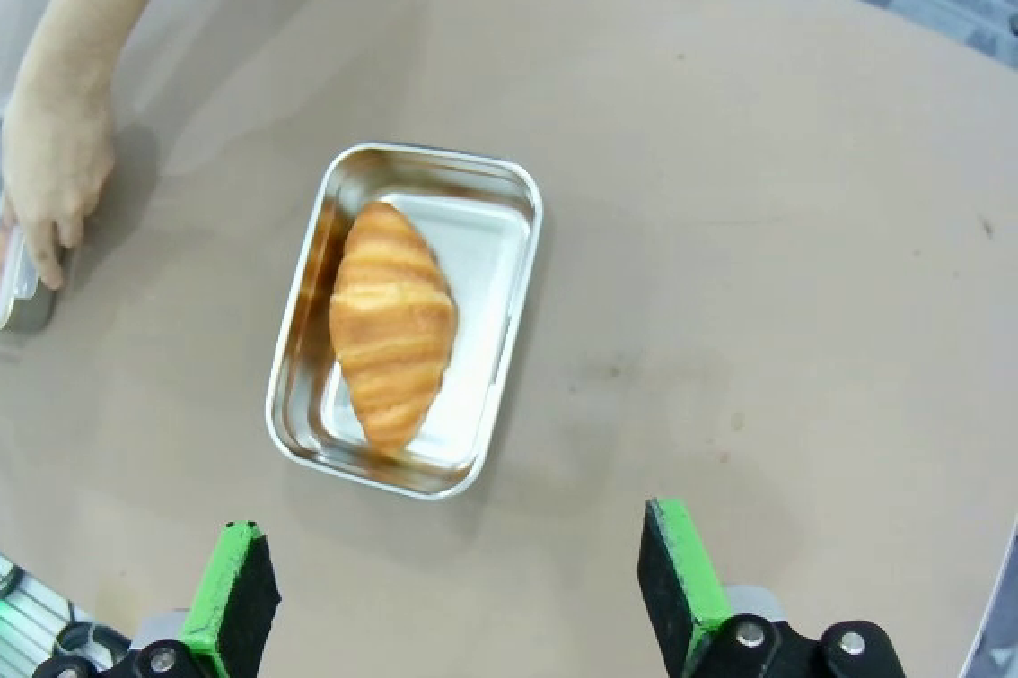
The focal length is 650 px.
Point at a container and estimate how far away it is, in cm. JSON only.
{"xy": [473, 205], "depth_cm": 38.9}
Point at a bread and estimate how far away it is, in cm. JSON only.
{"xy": [394, 309], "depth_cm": 35.0}
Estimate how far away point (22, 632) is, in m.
0.641
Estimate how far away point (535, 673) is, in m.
0.370
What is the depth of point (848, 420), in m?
0.335
